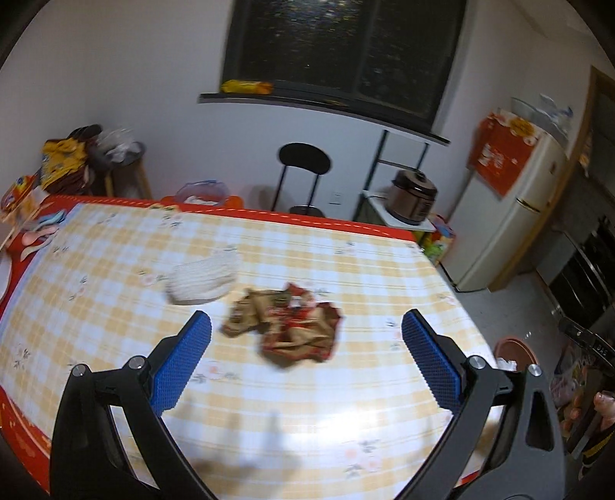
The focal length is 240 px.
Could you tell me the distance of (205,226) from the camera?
1.679 feet

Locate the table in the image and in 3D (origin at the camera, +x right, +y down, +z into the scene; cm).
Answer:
(346,385), at (5.8, 20.2, 31.2)

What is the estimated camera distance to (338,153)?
4.289 ft

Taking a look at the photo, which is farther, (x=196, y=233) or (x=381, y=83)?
(x=381, y=83)

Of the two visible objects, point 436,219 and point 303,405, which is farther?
point 436,219

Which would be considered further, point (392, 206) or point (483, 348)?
point (392, 206)

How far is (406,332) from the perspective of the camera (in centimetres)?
10.4

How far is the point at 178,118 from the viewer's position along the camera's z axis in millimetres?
961

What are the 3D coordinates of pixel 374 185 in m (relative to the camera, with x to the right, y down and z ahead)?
(0.442, -0.425, 1.500)

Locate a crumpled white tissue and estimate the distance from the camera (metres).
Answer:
(203, 278), 0.351 metres

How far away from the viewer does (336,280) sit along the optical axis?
0.467 metres

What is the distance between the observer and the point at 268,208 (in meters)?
1.470

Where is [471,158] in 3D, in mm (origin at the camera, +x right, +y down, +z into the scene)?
(1242, -690, 1394)

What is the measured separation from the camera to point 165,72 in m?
0.773

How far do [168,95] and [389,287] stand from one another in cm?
128.6

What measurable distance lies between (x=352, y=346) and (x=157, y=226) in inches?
19.24

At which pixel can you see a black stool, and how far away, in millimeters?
(304, 157), 966 millimeters

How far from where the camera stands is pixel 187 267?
0.350 metres

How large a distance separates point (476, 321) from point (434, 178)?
1119mm

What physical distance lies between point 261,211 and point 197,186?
0.845 m
